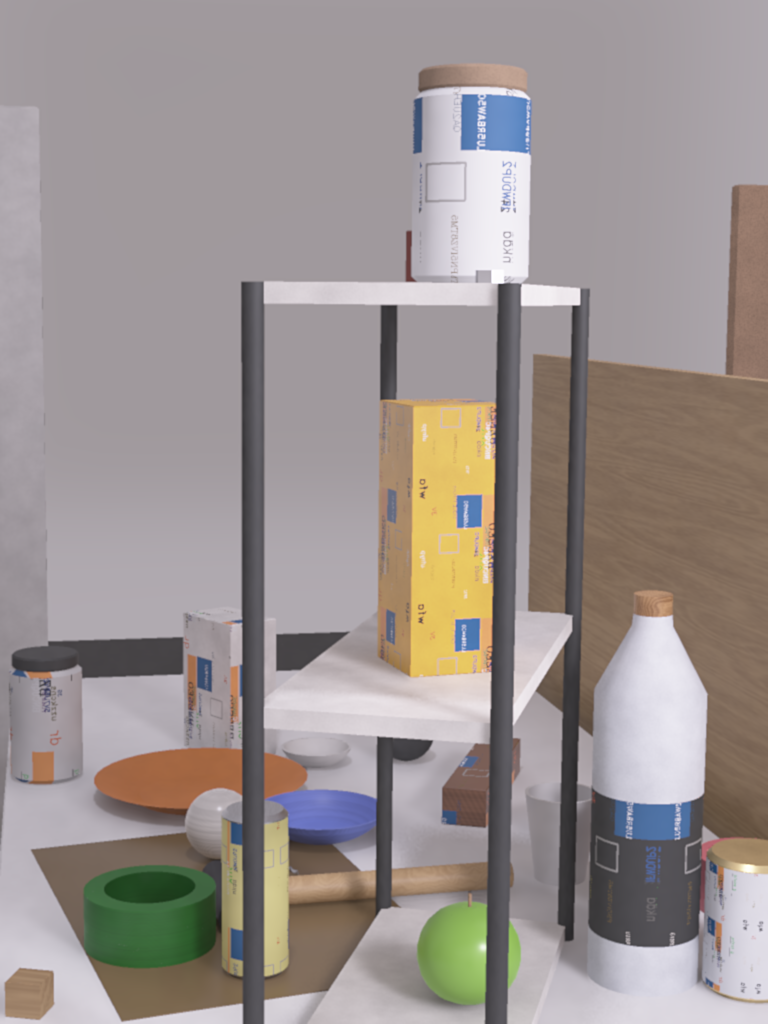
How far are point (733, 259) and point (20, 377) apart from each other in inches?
59.95

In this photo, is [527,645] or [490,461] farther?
[527,645]

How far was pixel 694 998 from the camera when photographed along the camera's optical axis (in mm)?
1285

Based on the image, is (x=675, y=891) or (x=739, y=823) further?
(x=739, y=823)

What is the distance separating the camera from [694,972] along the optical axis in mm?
1308

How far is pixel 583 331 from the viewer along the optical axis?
52.32 inches

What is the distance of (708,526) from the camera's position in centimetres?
179.6

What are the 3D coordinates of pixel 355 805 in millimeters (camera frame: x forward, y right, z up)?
(1706, -29, -303)

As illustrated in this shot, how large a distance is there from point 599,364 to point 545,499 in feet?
0.987

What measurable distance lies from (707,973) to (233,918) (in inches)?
14.78

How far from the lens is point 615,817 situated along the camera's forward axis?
1281 mm

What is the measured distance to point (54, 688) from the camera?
5.958ft

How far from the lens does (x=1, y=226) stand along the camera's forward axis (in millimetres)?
3099

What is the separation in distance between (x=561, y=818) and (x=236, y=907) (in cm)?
28.3

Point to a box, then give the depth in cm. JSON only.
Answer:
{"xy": [220, 678], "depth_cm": 192.5}

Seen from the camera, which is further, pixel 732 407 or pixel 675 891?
pixel 732 407

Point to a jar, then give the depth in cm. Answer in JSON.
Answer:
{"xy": [471, 173], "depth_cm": 108.7}

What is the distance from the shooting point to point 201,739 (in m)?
1.966

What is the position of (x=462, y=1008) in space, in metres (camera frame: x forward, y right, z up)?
(1.230, 0.058, -0.370)
